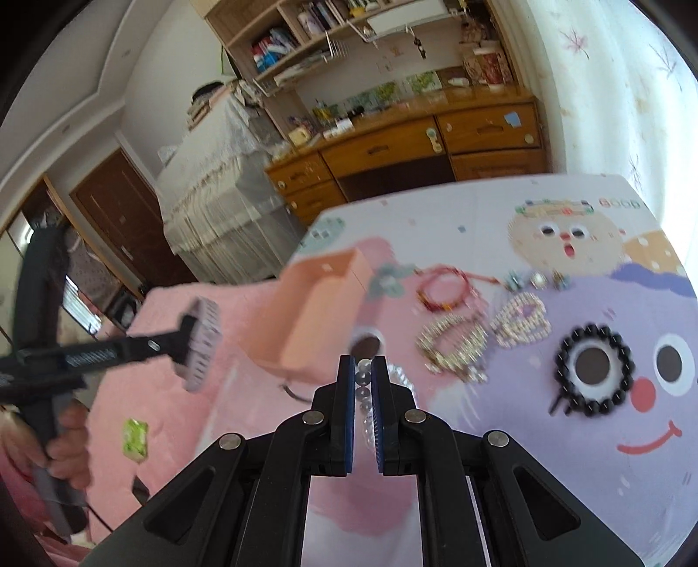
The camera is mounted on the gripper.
From the look of it, point (369, 202) is 54.2 cm from the camera.
Along the camera's viewing axis, point (274, 212) is 136.4 cm out.
The Euclidean distance from point (455, 213) to point (152, 190) measures 361.5 cm.
The z-distance from the camera to point (333, 160) is 100.0 cm.
The camera sees point (452, 403) at a depth of 22.1 cm.
The camera's distance to point (176, 349) comes out to 17.1 cm.
Of point (152, 190) and point (455, 213), the one sitting further away is point (152, 190).
